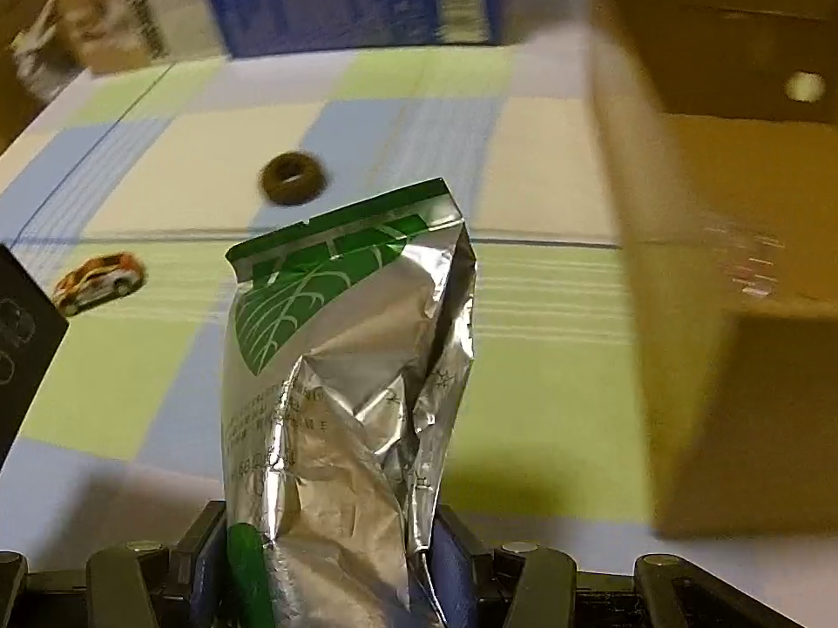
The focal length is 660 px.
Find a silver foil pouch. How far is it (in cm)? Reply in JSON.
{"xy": [347, 351], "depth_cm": 13.4}
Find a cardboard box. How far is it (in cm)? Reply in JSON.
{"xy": [816, 182], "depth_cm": 33.8}
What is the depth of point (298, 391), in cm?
13.0
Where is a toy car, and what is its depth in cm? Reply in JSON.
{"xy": [110, 276], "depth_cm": 40.2}
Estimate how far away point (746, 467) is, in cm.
18.2
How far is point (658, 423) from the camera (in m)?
0.234
